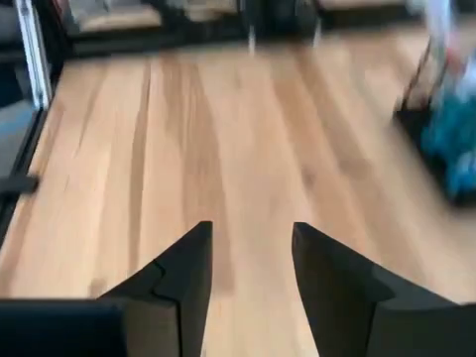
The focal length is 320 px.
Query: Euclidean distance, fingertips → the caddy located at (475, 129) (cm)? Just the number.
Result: 30.8
